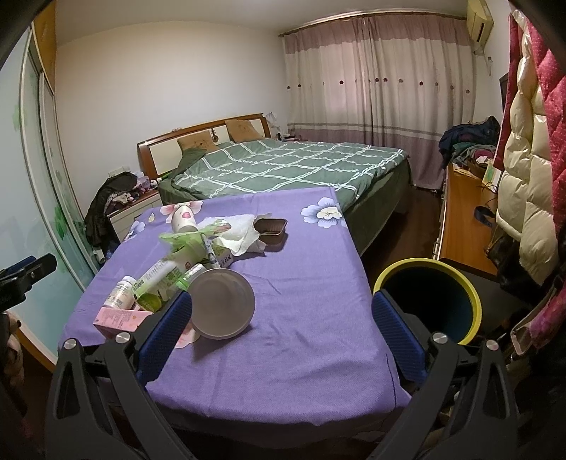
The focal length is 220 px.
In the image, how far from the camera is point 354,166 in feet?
4.728

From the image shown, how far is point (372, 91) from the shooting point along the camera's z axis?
2337mm

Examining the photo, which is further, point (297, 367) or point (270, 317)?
point (270, 317)

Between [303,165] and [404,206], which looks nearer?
[303,165]

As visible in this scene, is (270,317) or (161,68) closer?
(270,317)

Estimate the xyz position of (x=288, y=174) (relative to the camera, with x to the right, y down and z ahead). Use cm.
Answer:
(5.4, -38.7, 146.2)

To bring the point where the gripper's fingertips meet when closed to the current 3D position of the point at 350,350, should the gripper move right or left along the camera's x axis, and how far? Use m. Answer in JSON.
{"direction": "right", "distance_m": 0.084}

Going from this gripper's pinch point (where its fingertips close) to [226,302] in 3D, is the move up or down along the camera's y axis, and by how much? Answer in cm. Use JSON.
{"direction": "down", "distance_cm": 5.5}

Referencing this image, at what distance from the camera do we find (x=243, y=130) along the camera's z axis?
2637mm

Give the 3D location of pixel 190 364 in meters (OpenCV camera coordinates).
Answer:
(-0.118, 0.174, 0.228)

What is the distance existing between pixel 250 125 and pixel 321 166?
1.688 meters

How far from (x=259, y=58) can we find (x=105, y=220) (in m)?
3.128

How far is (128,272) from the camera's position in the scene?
41.0 centimetres

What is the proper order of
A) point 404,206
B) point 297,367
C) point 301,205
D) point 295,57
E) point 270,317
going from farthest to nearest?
point 295,57 > point 404,206 > point 301,205 > point 270,317 > point 297,367

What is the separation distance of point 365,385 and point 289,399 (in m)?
0.086

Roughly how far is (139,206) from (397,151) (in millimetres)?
2574

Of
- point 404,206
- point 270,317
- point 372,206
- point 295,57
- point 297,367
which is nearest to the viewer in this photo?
point 297,367

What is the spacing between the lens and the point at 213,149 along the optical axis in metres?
2.285

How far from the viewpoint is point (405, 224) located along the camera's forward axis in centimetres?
182.2

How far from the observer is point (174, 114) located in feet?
6.903

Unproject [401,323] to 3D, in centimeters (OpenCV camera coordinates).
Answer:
(5.3, 4.1, 7.9)

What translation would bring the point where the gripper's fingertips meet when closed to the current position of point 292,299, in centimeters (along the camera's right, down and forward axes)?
(1.7, 6.5, 18.7)

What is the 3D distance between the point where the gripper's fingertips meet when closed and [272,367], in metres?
0.157

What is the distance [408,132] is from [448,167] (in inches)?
44.99

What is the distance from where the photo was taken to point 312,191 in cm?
62.2

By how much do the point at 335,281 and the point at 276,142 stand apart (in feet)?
9.224

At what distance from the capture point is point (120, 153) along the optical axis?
1.775 meters
